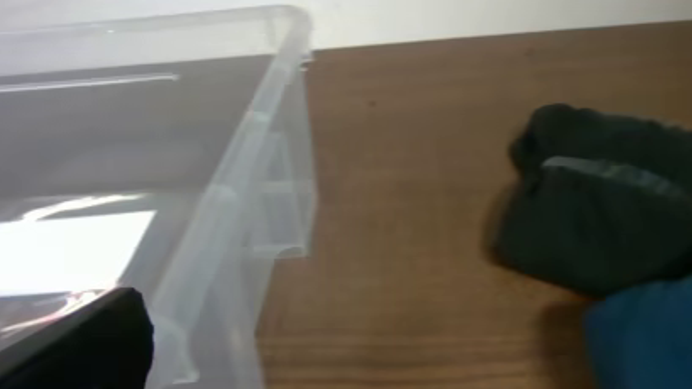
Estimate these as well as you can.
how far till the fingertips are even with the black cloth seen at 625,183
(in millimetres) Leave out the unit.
205
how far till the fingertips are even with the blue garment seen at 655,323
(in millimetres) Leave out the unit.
96
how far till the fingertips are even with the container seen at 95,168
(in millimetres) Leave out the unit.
278
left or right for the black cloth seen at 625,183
right
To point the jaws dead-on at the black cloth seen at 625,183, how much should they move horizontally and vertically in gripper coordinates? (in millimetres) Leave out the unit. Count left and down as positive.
(-124, 98)
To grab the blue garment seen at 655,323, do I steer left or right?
right
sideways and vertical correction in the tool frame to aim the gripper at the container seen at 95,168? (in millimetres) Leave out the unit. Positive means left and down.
(236, 132)
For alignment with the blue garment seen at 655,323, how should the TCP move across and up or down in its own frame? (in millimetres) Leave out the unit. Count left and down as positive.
(-99, 98)
